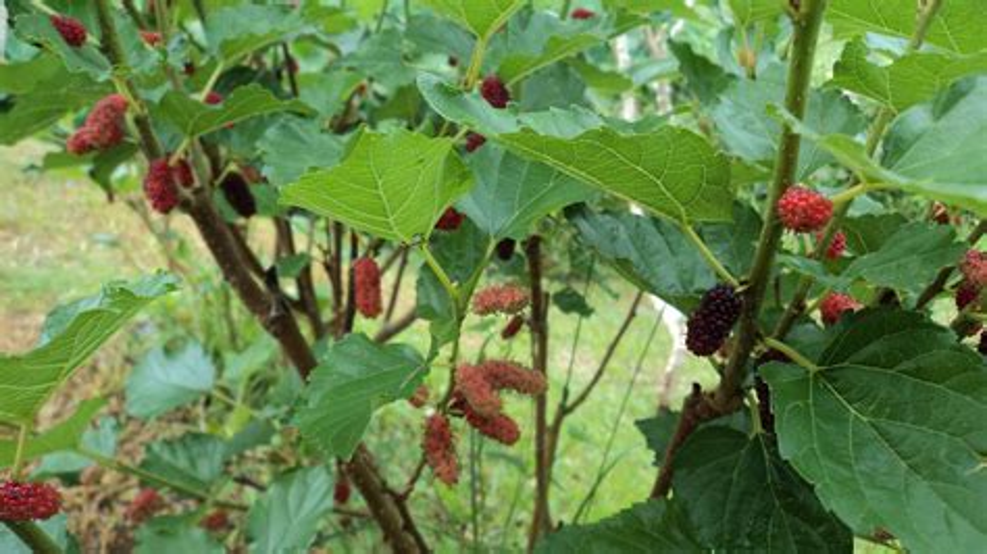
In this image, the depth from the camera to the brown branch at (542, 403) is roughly 85.1 cm.
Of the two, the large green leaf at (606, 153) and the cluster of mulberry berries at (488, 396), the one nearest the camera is the large green leaf.
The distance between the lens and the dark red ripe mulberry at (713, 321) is 53.0 cm.
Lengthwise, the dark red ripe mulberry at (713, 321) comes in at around 2.7 cm.
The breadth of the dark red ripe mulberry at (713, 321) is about 1.4 cm.
